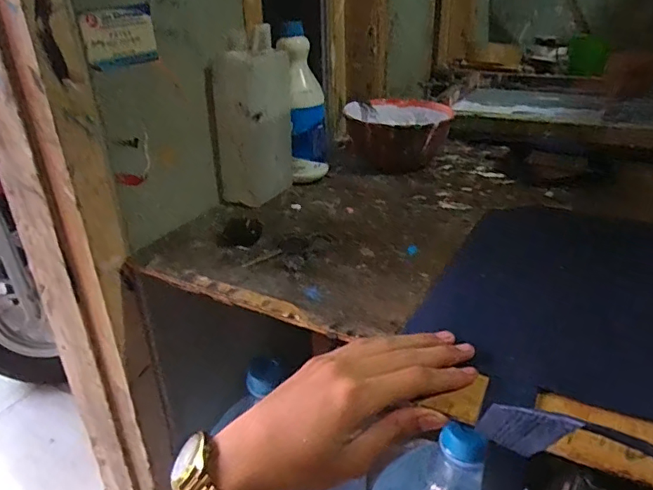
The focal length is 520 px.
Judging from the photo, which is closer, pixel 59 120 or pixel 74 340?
pixel 59 120

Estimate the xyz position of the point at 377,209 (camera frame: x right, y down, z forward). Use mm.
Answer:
(67, -47, 680)

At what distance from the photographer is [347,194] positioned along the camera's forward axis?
0.733 meters

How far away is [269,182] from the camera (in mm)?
705

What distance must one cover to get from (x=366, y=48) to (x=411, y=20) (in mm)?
192

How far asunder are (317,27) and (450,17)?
868 millimetres

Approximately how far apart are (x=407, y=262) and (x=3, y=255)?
111.8cm

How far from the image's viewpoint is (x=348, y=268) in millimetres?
551

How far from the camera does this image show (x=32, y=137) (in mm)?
487

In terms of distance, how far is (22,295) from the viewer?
1314mm

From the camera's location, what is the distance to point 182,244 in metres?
0.596

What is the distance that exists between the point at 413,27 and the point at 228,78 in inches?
30.18

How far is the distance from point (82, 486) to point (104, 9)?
3.748ft

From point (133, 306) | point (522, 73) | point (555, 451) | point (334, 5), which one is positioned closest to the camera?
point (555, 451)

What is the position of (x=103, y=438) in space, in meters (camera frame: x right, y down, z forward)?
(-0.302, 0.262, 0.701)

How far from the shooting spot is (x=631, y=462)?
28.5 cm

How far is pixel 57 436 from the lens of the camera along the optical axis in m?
1.271

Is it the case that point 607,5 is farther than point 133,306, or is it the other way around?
point 607,5

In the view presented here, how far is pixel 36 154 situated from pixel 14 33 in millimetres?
108

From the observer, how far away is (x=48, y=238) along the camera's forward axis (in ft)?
1.808

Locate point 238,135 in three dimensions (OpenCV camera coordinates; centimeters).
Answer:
(-11.1, -13.8, 65.0)

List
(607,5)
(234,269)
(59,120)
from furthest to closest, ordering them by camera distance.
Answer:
1. (607,5)
2. (234,269)
3. (59,120)

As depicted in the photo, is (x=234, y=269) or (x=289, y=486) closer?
(x=289, y=486)
